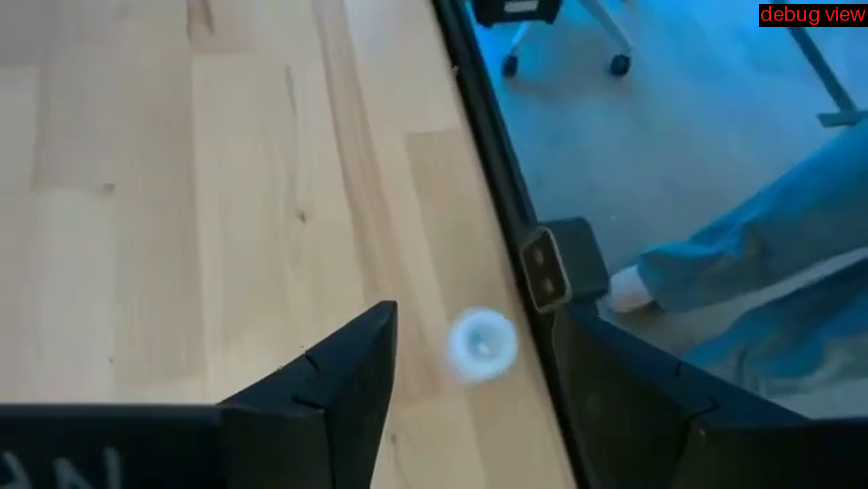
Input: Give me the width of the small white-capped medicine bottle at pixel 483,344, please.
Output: 3.4 cm.
